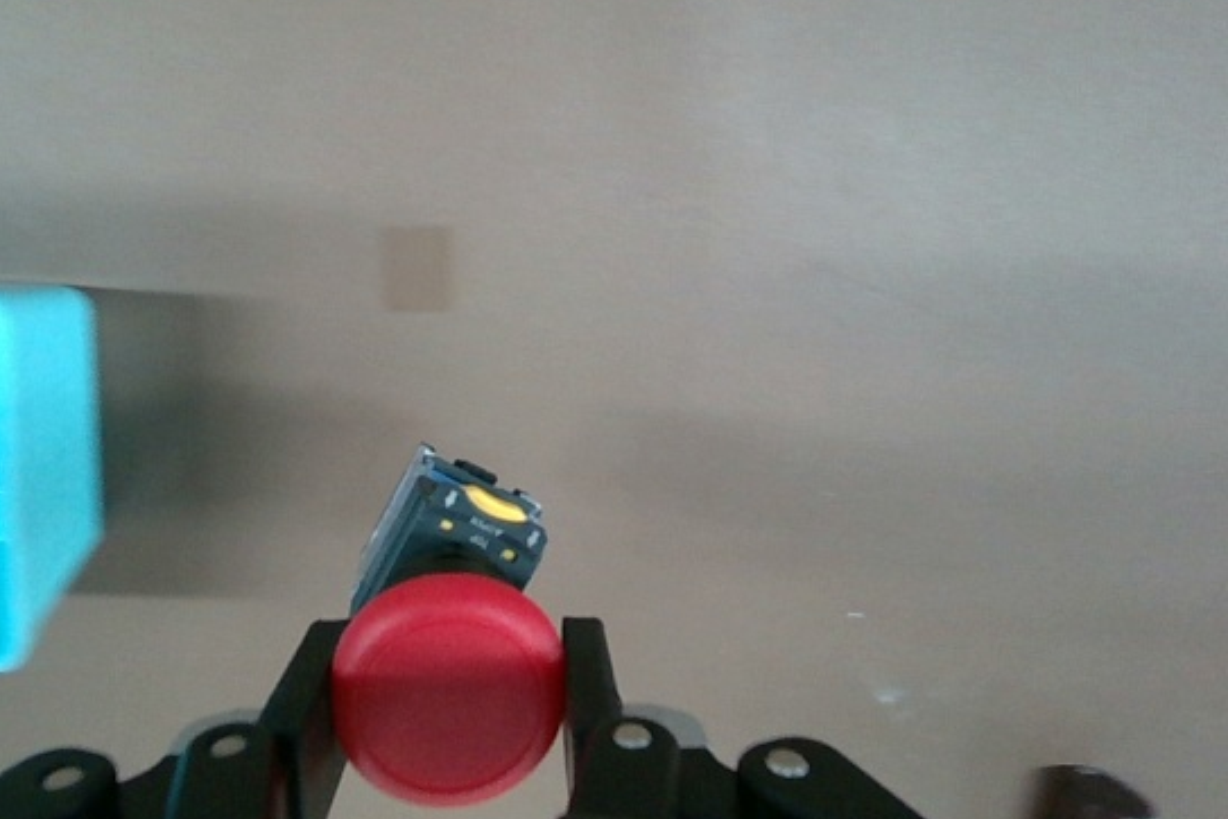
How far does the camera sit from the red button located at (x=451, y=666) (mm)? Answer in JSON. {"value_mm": 133}
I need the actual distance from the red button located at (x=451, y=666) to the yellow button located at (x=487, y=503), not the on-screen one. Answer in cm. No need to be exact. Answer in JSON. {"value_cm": 4}
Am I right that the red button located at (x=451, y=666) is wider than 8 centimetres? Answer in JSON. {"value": false}
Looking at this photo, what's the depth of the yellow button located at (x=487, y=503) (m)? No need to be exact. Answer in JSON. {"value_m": 0.17}
